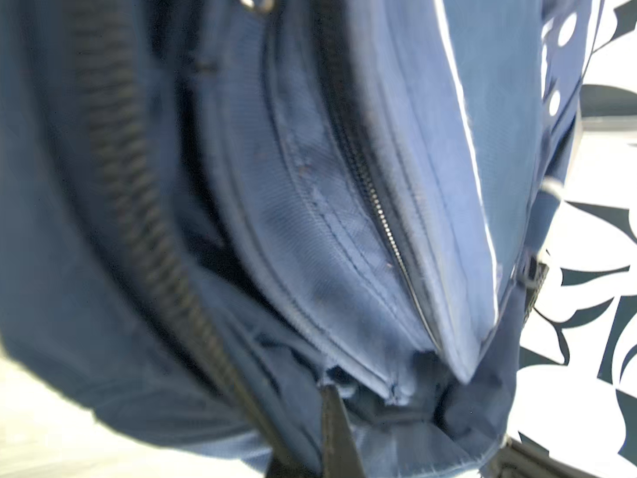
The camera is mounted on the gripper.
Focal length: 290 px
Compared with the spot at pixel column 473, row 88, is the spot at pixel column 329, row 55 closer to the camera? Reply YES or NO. YES
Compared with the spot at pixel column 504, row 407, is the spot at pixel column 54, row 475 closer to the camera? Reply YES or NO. YES
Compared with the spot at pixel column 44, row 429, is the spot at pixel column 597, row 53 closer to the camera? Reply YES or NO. NO
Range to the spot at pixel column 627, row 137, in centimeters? about 64.5 cm
